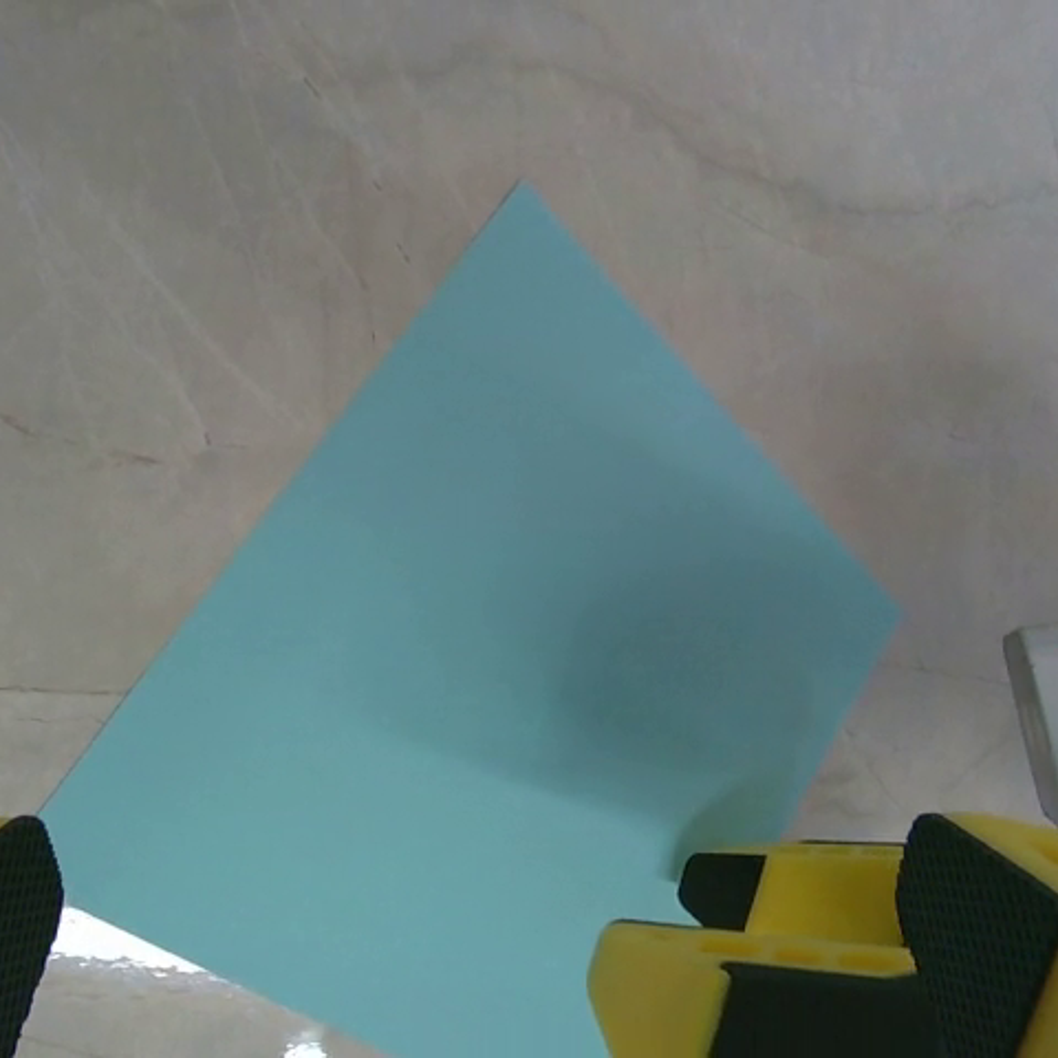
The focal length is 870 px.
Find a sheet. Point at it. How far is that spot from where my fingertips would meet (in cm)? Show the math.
Where the fingertips would meet: at (475, 859), depth ~ 9.3 cm
Sheet: at (481, 662), depth ~ 21.6 cm
Ahead = object depth - fingertip depth = 21.6 - 9.3 = 12.3 cm
Right of the fingertips ~ 0.3 cm
Down from the fingertips ~ -0.3 cm
Straight-line distance = sqrt(ahead**2 + right**2 + down**2) = sqrt(12.3**2 + 0.3**2 + (-0.3)**2) = 12.3 cm
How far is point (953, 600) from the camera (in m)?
0.301
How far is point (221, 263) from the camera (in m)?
0.181
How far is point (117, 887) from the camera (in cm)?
18.0
